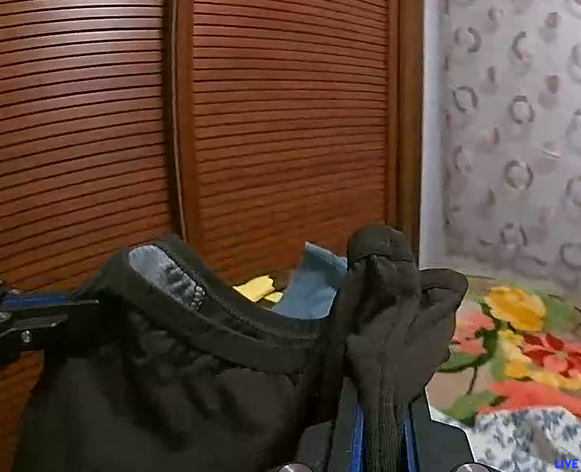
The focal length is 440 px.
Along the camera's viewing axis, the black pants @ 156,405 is 0.161 m out.
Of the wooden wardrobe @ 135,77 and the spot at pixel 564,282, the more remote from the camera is the spot at pixel 564,282.
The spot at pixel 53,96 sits 0.685 m from the camera.
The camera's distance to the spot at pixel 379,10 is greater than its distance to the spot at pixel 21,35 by 0.562 m.
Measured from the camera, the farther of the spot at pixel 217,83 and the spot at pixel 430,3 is the spot at pixel 430,3.
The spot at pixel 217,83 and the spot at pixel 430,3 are 1.799 m apart.
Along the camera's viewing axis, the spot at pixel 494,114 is 2.015 m out.
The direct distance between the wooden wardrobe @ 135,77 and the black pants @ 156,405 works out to 0.759 m.
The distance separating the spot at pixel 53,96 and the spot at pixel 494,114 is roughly 1.945 m.
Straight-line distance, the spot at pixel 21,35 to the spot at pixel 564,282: 2.180 m.
